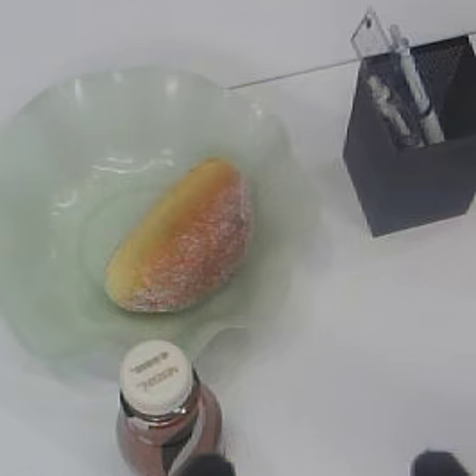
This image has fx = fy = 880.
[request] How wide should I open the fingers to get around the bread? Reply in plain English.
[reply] I'd estimate 6.4 centimetres.
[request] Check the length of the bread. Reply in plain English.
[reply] Around 10.8 centimetres, longest side.
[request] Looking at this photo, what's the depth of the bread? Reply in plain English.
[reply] Estimated at 53.5 centimetres.
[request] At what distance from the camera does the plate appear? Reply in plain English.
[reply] Roughly 60.5 centimetres from the viewpoint.
